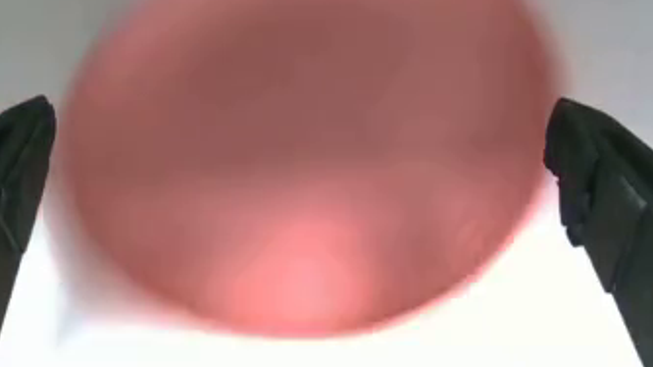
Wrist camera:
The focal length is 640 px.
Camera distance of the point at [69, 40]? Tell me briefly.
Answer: The point at [69, 40] sits 253 millimetres from the camera.
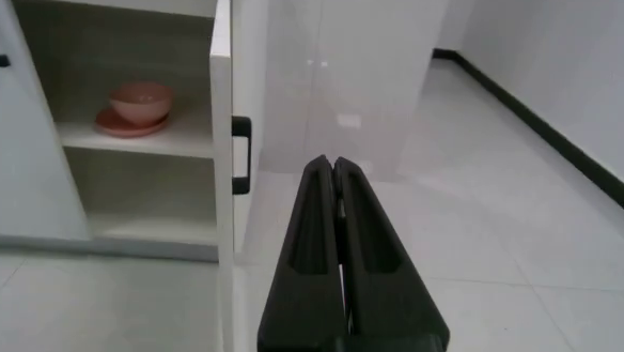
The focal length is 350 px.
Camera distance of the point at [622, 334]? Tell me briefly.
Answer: The point at [622, 334] sits 990 millimetres from the camera.
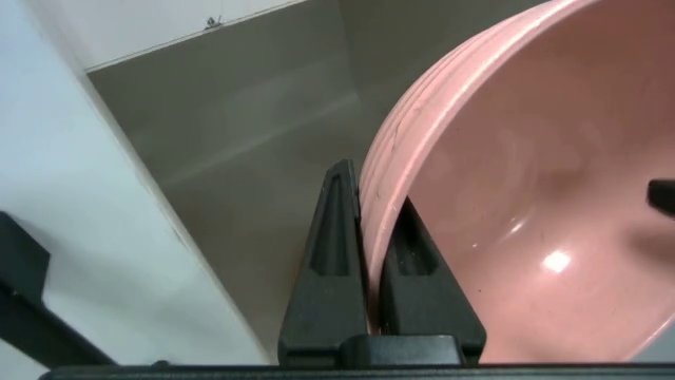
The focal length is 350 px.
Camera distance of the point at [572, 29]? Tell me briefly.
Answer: The point at [572, 29] sits 109 millimetres from the camera.
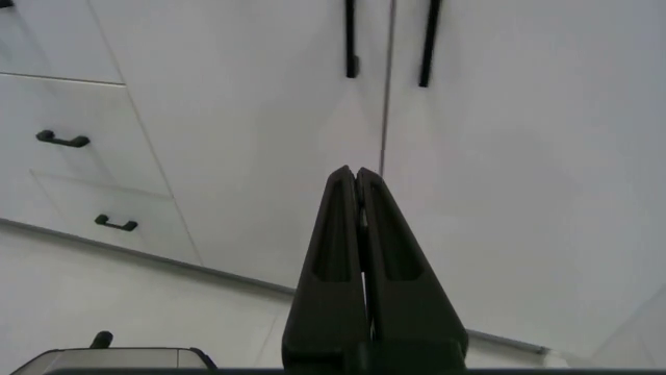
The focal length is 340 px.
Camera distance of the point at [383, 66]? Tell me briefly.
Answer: The point at [383, 66] sits 371 millimetres from the camera.
